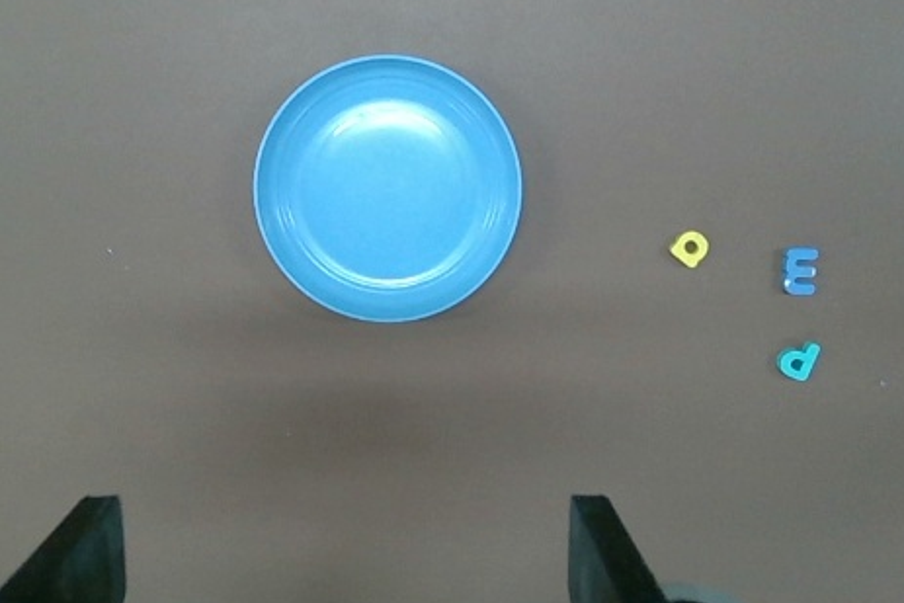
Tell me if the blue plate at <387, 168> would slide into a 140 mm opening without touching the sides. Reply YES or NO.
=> NO
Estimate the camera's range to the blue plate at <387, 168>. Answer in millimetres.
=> Maybe 574 mm.
